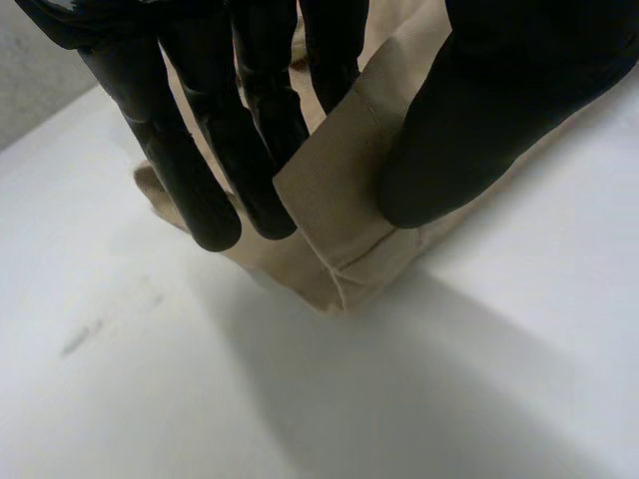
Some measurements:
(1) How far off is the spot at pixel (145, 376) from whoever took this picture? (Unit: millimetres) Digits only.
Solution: 181
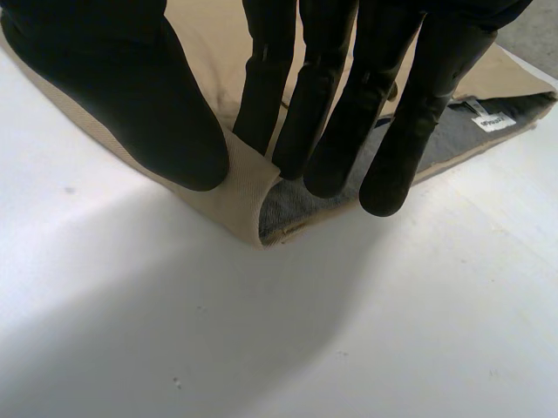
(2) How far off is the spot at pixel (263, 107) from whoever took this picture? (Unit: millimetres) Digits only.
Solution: 140
